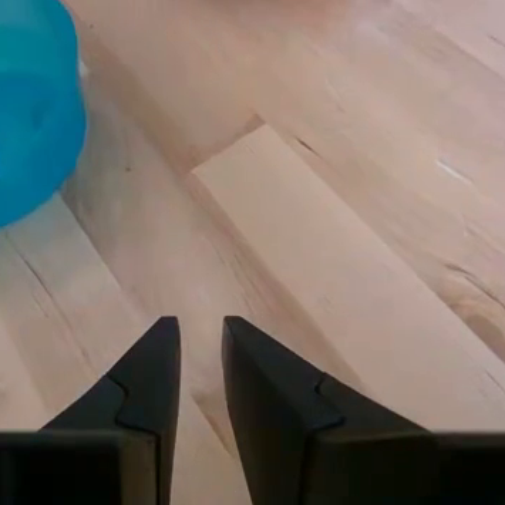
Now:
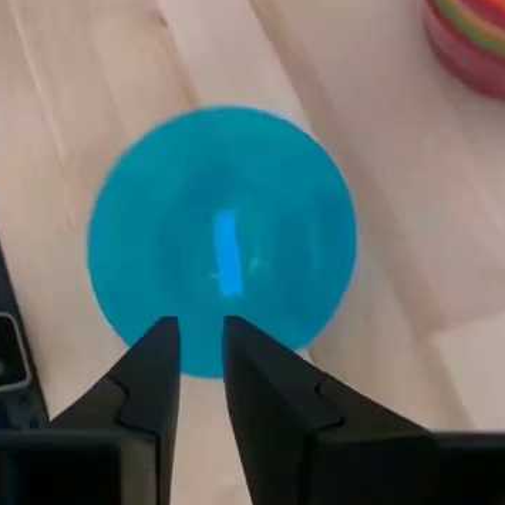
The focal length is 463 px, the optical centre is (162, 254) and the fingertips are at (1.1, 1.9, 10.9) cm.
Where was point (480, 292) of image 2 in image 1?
[223, 124]
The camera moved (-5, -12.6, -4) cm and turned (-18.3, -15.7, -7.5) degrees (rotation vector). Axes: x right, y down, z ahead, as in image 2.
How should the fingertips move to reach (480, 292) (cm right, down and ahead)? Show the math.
Match in image 1: (223, 124)
Lens distortion: small
Corrected for the turn = (223, 124) rotated by (18.3, 15.7, 7.5) degrees = (417, -59)
Shift in y = -59 - 292 = -351 px
Pixels from centre = -59 - 254 = -313 px
Depth = (focal length * move down - pixels from centre * move ahead) / shift = (463 * (-12.6) - (-313) * (-4)) / (-351) = (-5833.8 - 1252) / (-351) = -7085.8 / (-351) = 20.2 cm
Right of the camera = (x - centre x) * depth / focal length = (480 - 162) * 20.2 / 463 = 13.9 cm
Down from the camera = (y - centre y) * depth / focal length = (292 - 254) * 20.2 / 463 = 1.7 cm
From the fingertips = (right, down, depth) - fingertips = (13.9, 1.7, 20.2) - (1.1, 1.9, 10.9) = (12.8, -0.2, 9.3) cm
Would the fingertips close on that exact spot? no
